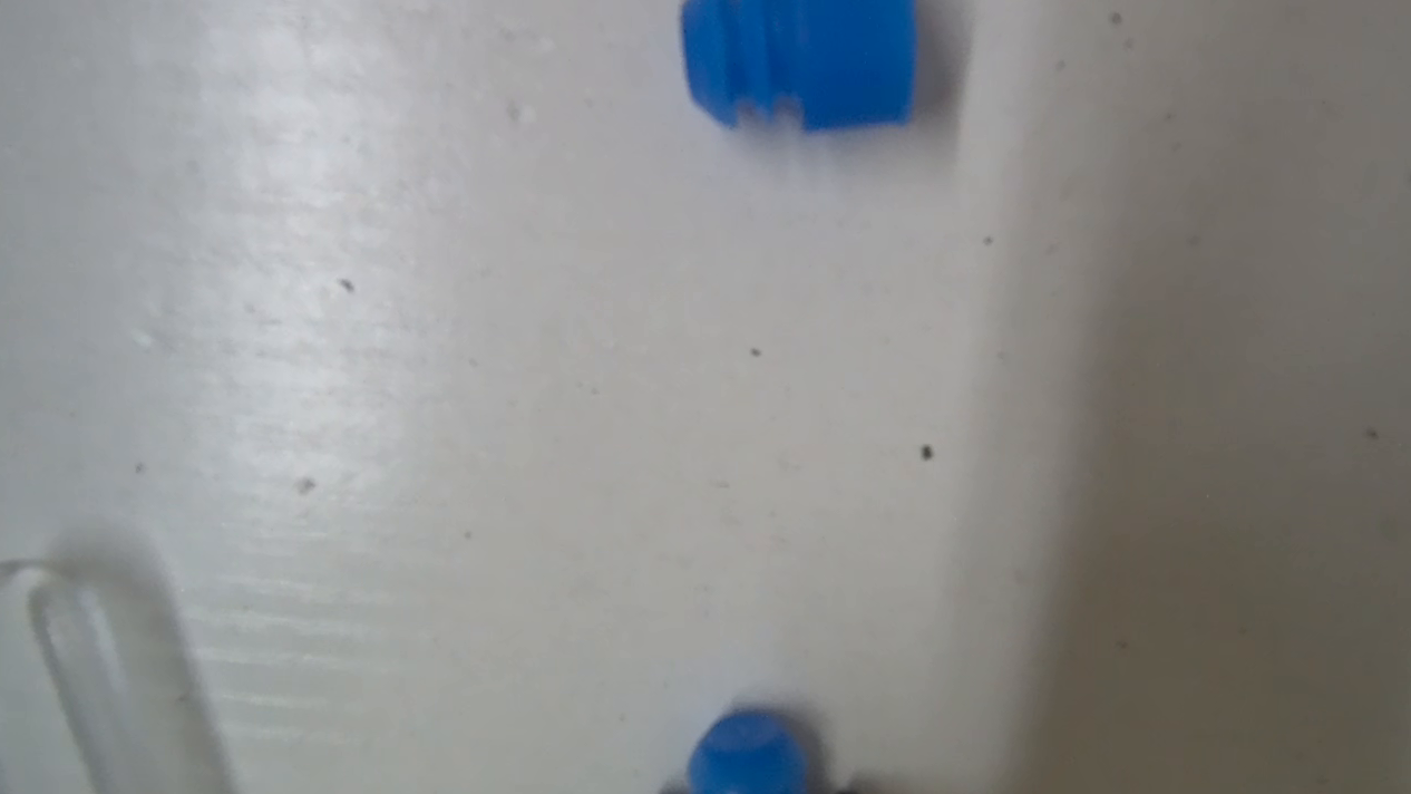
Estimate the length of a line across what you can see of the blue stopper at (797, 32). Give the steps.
Actual size ≈ 2.1 cm
Endpoints: (683, 42), (914, 22)
Size in pixels = √((914 - 683)² + (42 - 22)²) = 232 px
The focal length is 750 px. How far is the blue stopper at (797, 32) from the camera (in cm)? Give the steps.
Distance = focal length · actual size / size in pixels = 750 · 2.1 / 232 = 6.8 cm
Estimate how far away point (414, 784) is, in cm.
9.8
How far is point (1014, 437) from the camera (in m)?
0.091
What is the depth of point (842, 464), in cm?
9.1
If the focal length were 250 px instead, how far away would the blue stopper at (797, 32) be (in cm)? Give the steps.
Distance = focal length · actual size / size in pixels = 250 · 2.1 / 232 = 2.3 cm
